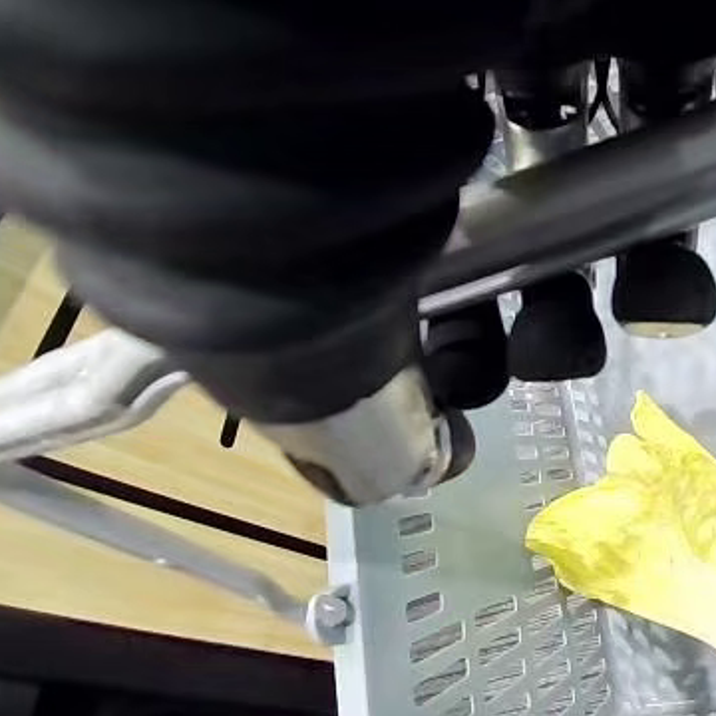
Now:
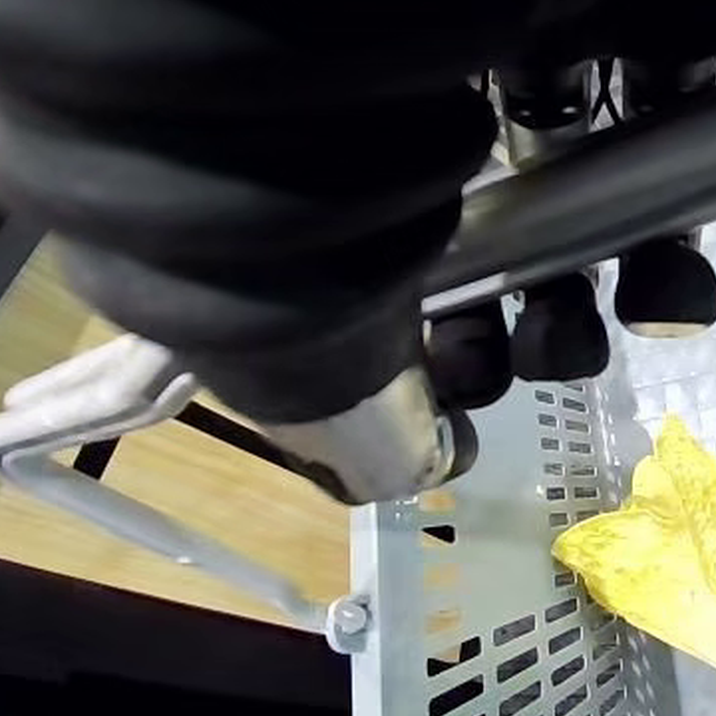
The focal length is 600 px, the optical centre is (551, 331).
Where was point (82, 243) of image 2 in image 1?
on the gripper
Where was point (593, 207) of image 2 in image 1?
on the gripper
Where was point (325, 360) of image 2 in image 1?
on the gripper
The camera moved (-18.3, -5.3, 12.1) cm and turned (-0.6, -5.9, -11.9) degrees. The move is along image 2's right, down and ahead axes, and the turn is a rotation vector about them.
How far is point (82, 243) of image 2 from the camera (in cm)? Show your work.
In image 1: it moves with the camera, so can't triangulate
Depth ≈ 5.2 cm
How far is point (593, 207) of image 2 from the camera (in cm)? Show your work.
In image 1: it moves with the camera, so can't triangulate
Depth ≈ 8.2 cm
